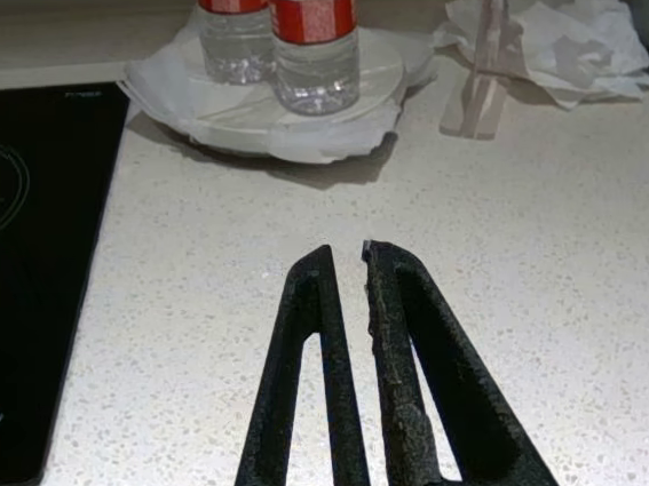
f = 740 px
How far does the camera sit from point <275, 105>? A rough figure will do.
59 cm
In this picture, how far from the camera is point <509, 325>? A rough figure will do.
44 cm
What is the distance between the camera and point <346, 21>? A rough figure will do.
54 cm
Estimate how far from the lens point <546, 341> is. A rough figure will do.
43 cm
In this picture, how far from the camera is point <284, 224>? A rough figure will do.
52 cm
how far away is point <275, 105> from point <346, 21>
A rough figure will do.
9 cm
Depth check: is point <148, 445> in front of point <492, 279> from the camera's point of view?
yes
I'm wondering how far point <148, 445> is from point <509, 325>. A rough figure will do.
22 cm
